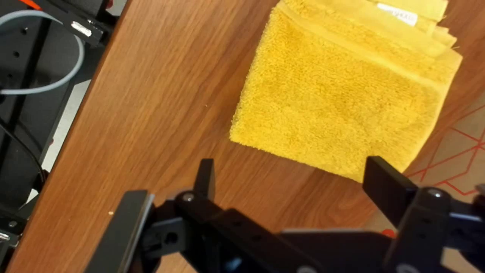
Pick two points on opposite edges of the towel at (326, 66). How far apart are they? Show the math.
Real size ≈ 19.4 cm
Opposite edges: (258, 45), (443, 104)
Apparent size = √((443 - 258)² + (104 - 45)²) = 194 px
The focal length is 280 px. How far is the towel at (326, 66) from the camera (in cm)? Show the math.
Depth = focal length · real size / apparent size = 280 · 19.4 / 194 = 28.0 cm
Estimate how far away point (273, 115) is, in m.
0.281
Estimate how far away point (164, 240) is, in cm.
11.2
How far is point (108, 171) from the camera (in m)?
0.302
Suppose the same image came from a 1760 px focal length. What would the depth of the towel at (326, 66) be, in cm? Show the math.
Depth = focal length · real size / apparent size = 1760 · 19.4 / 194 = 176.0 cm
